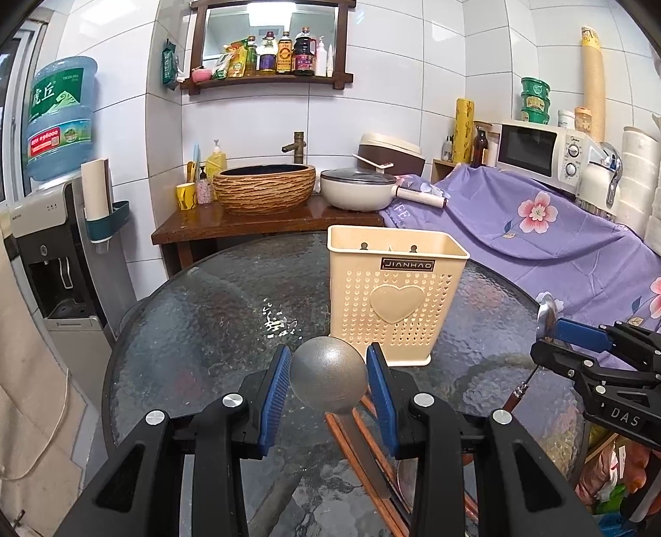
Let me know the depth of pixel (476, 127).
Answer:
It's roughly 103.8 cm from the lens.
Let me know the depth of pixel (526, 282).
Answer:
It's roughly 66.2 cm from the lens.
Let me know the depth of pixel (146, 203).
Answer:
It's roughly 73.1 cm from the lens.
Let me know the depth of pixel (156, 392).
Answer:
It's roughly 24.4 cm from the lens.
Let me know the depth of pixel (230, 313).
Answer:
It's roughly 39.5 cm from the lens.
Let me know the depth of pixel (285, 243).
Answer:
It's roughly 65.2 cm from the lens.
